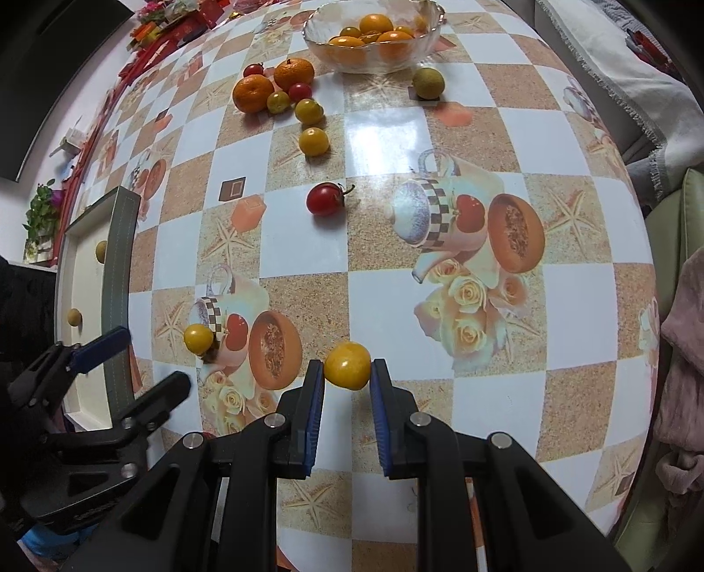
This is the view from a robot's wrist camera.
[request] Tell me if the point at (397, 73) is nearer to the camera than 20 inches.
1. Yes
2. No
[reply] 1
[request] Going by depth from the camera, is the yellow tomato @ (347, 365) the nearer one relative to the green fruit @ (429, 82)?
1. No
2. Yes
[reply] 2
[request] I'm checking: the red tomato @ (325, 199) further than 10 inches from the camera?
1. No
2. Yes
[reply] 1
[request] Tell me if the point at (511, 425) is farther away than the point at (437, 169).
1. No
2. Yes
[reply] 1
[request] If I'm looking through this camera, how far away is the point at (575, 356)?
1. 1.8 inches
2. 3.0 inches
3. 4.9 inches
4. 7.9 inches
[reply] 3
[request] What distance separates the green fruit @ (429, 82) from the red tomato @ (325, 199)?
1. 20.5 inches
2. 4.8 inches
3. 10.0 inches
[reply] 2
